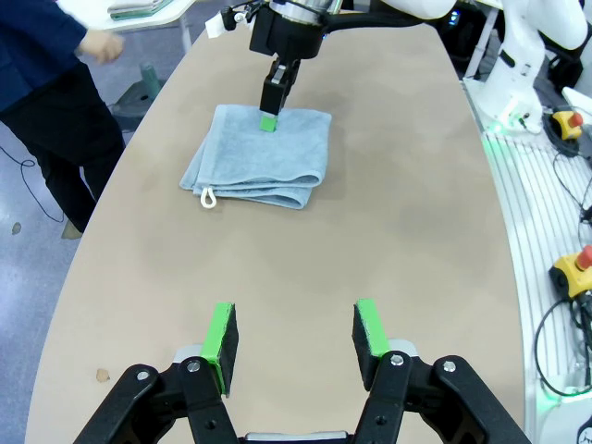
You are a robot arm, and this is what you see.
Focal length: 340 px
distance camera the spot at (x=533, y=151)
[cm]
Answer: Depth: 71.7 cm.
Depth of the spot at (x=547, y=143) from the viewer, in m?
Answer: 0.731 m, roughly.
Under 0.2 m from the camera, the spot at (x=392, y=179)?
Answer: no
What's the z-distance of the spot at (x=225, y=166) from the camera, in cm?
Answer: About 46.9 cm.
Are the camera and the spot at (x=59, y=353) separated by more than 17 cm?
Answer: yes
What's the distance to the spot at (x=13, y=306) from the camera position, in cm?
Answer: It's about 121.1 cm away.
